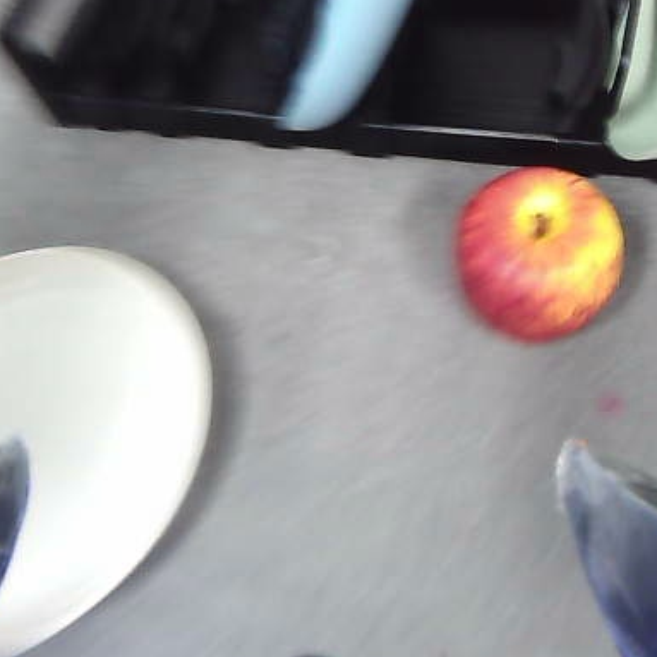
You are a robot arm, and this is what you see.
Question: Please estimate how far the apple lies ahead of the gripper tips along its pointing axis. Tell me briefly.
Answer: 19.5 cm.

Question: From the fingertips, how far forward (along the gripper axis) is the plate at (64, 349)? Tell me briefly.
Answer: About 26.8 cm, forward only.

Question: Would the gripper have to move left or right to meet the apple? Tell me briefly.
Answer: The apple? right.

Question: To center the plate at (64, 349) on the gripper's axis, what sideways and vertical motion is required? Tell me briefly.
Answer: Go 12.7 cm left and 9.7 cm down.

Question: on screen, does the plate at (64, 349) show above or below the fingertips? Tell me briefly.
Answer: In the camera image, the plate at (64, 349) is above the fingertips.

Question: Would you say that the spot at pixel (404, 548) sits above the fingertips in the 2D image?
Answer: No.

